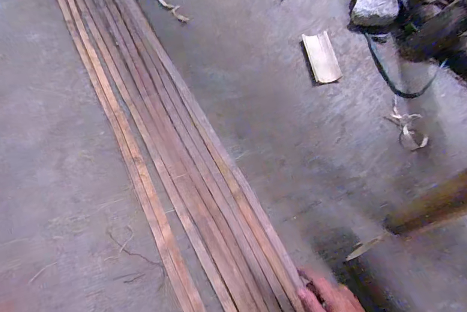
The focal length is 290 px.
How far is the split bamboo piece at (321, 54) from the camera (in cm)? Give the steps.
Endpoints: (313, 35), (330, 83)
Physical size: about 13.5 cm
Size in the image = sqrt((330 - 313)^2 + (83 - 35)^2) = 51 px
Distance from the camera = focal length * physical size / size in the image = 290 * 13.5 / 51 = 76.8 cm
